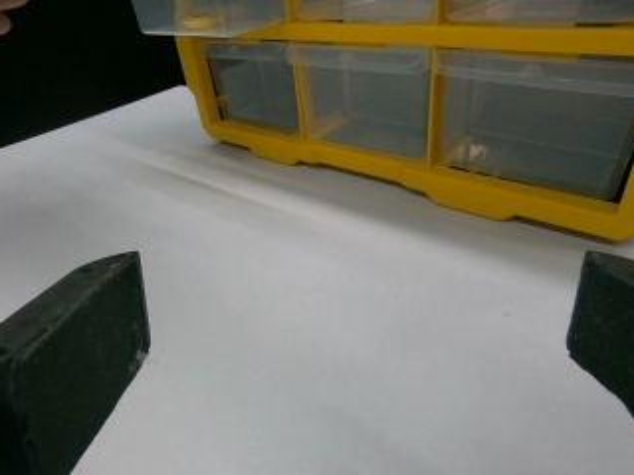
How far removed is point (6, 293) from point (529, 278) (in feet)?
1.068

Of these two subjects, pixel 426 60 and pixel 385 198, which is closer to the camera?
pixel 426 60

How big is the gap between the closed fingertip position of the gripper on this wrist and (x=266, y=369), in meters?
0.115

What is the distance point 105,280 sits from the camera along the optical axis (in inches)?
3.12

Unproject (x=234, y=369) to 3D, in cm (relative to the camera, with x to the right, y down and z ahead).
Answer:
(-4.0, 6.4, 20.9)

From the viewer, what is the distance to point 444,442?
167 millimetres

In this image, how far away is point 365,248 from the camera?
0.913 ft

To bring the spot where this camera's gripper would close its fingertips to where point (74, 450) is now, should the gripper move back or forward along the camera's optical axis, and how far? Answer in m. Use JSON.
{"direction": "back", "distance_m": 0.044}

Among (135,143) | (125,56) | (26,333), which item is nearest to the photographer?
(26,333)

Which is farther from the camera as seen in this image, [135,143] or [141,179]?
[135,143]

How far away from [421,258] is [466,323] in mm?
58

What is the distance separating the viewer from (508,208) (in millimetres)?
279

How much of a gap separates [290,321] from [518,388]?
0.113 m

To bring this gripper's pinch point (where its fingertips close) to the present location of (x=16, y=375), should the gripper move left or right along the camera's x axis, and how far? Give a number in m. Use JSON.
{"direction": "left", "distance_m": 0.049}

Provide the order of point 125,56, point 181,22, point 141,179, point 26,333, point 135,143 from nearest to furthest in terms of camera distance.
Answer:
1. point 26,333
2. point 181,22
3. point 141,179
4. point 135,143
5. point 125,56

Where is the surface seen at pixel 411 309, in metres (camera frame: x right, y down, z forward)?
(0.050, 0.038, 0.228)

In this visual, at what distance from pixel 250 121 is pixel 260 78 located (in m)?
0.051

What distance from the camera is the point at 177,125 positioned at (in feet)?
1.744

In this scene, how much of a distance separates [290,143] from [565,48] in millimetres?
223

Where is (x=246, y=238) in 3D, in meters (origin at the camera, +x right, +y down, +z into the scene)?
(-0.050, 0.001, 0.305)

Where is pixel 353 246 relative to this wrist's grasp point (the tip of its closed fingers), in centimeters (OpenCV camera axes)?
(1.5, -0.1, 16.9)

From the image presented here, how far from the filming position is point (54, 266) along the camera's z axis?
30.2 cm

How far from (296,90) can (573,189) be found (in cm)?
22.1

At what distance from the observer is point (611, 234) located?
248mm

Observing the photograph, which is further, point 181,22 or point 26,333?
point 181,22

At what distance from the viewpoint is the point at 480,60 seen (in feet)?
0.821

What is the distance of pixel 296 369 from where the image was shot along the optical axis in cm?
20.5
